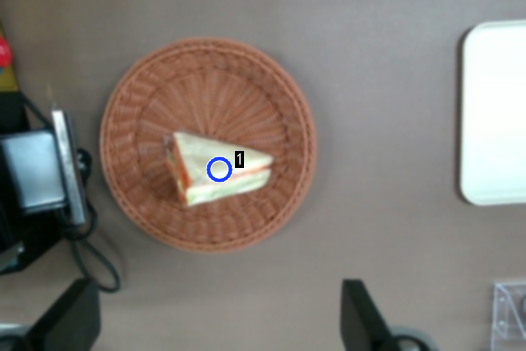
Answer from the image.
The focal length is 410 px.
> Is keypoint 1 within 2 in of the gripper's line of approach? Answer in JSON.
{"estimate": true}
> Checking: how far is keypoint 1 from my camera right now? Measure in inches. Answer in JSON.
{"estimate_in": 20.2}
